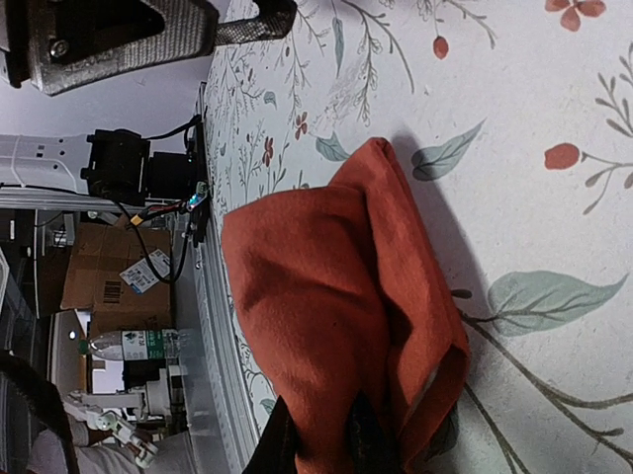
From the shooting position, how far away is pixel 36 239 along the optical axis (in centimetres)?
72.2

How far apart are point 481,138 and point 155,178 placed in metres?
0.40

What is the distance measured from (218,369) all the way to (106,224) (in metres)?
0.68

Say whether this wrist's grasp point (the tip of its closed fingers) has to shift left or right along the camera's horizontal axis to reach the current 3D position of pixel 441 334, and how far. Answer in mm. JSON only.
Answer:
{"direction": "right", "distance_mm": 27}

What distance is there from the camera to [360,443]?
0.06 m

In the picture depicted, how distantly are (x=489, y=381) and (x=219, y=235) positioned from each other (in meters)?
0.28

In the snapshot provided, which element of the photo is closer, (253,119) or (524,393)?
(524,393)

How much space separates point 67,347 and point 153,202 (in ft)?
14.29

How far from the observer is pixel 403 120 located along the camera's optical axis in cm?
9.8

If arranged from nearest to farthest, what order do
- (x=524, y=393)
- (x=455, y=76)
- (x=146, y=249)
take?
(x=524, y=393) < (x=455, y=76) < (x=146, y=249)

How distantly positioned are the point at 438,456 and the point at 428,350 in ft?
0.12

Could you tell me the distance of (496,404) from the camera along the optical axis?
0.07 meters

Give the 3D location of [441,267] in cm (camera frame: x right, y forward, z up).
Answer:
(3.2, 8.4, -0.8)

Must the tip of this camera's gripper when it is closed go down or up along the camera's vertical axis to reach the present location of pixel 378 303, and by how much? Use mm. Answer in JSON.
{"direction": "up", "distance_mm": 34}

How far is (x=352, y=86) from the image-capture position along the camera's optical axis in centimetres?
12.3

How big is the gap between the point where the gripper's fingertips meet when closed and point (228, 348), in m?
0.20

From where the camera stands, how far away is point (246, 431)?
0.23 metres

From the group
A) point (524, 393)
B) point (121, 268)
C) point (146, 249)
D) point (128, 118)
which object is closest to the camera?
point (524, 393)

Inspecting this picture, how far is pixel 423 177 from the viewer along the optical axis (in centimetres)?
9.1

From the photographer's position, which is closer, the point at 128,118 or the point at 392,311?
the point at 392,311

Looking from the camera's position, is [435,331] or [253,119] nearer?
[435,331]

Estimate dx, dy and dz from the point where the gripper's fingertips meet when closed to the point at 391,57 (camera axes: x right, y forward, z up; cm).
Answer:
(2.3, 0.9, 11.3)

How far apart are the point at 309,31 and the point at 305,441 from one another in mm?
183

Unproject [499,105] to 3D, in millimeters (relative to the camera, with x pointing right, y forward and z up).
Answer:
(43, 67, 31)

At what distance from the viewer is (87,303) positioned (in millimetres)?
615

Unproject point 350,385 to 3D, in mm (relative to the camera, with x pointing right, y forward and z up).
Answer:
(8, 76, -37)

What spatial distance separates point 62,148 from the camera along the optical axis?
0.31 m
